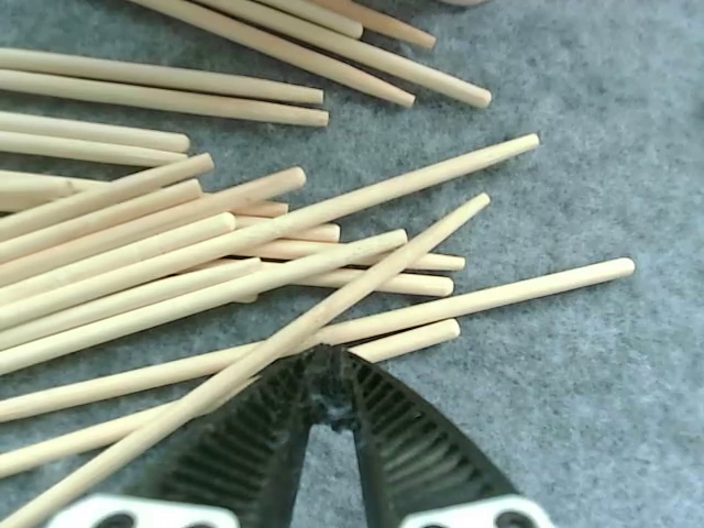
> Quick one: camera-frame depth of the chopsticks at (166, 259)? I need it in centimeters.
13.0
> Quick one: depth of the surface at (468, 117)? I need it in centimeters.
15.8
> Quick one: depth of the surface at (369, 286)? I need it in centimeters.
13.6
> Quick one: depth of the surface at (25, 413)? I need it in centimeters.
12.7
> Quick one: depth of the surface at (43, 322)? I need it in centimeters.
12.6
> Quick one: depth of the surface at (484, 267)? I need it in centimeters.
14.9
